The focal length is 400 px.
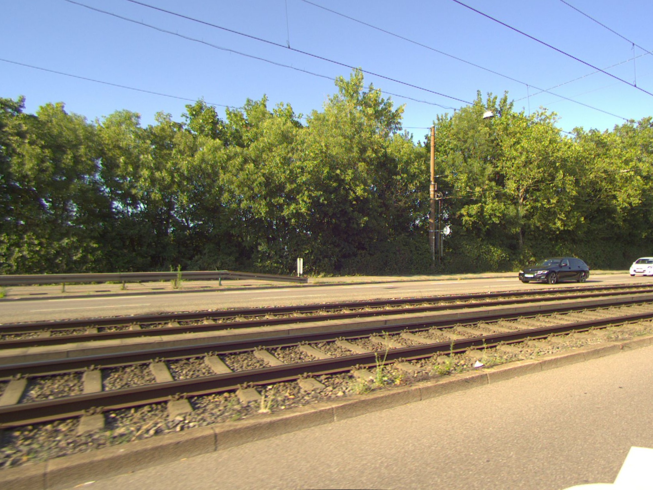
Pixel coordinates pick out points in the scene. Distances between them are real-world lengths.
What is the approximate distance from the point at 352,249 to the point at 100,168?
17.6 metres

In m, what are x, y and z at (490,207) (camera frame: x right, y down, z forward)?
(14.56, -3.23, 34.91)

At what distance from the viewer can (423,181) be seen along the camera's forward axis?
1333 inches

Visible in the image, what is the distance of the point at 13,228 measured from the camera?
58.9 ft

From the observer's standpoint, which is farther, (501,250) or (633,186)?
(633,186)

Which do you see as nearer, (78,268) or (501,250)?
(78,268)

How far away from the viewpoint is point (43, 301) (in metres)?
12.8

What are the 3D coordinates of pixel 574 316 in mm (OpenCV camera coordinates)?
(5681, 1565, 8900)

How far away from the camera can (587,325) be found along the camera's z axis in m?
7.34

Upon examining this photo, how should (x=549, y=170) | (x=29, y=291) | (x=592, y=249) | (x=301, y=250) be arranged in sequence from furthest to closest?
(x=592, y=249) → (x=549, y=170) → (x=301, y=250) → (x=29, y=291)

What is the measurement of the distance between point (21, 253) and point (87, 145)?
628cm

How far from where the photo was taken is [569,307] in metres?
9.81

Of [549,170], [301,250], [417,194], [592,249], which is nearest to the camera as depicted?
[301,250]

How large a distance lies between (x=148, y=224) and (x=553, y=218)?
35.5m

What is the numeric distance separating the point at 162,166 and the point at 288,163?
268 inches

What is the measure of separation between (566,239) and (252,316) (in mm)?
44058

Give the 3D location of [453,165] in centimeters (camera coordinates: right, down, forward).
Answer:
(1196, -715, 3721)

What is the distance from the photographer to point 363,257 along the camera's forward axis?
28.1 m

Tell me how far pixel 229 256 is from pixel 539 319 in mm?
17709

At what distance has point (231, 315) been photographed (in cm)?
869

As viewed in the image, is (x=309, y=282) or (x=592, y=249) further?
(x=592, y=249)

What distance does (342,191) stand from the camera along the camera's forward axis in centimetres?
2582

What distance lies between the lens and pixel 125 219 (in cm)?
2068
